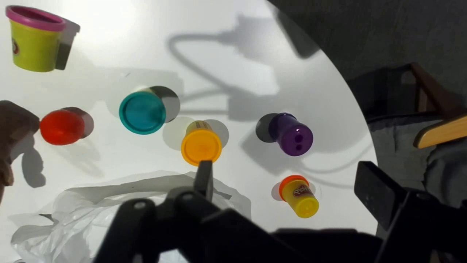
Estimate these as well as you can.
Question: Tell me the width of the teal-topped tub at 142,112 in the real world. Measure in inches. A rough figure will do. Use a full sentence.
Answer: The real width of the teal-topped tub at 142,112 is roughly 2 inches.

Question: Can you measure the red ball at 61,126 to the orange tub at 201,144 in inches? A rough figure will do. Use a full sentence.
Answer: In the real scene, the red ball at 61,126 and the orange tub at 201,144 are separated by 6 inches, point to point.

